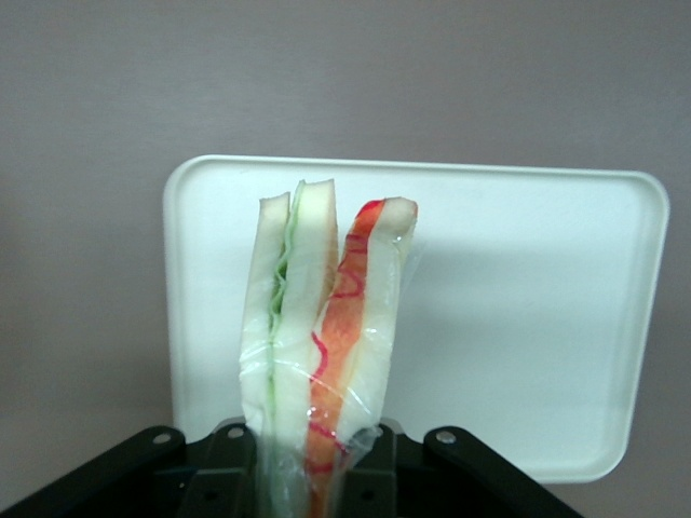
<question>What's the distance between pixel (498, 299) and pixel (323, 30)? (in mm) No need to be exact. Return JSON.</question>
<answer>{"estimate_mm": 237}</answer>
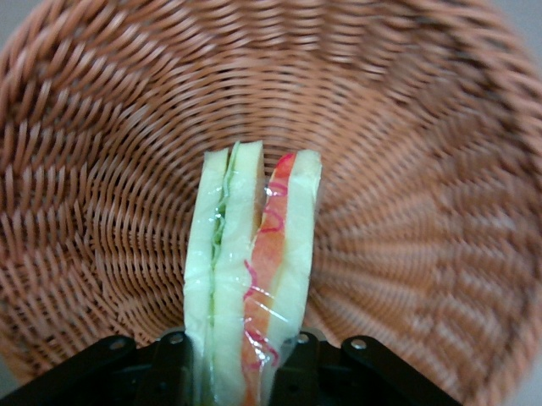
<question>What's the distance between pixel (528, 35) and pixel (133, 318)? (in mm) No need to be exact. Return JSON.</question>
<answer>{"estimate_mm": 280}</answer>
